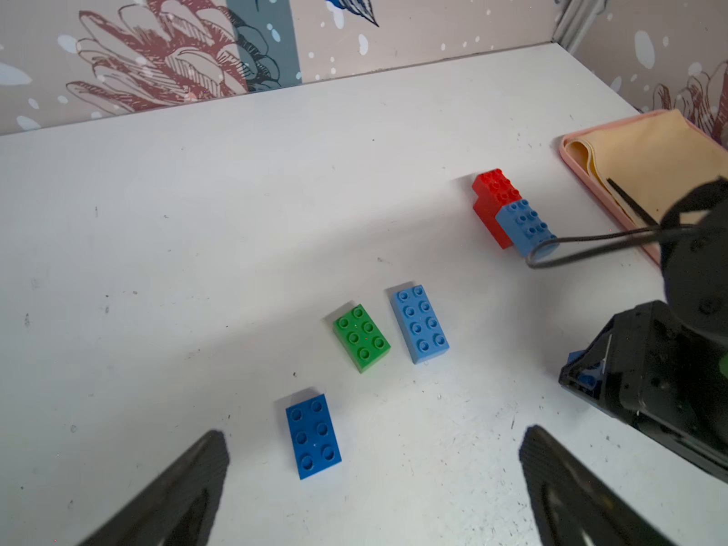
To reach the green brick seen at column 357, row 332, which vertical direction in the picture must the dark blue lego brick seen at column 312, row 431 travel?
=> up
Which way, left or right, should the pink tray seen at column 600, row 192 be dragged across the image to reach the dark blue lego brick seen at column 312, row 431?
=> left
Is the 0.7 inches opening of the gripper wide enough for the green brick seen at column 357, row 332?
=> no
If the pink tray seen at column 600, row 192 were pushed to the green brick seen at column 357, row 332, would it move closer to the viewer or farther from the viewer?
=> closer
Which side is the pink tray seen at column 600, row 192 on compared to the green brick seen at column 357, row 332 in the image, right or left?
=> right
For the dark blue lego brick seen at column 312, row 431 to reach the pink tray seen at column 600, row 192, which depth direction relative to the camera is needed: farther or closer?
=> farther
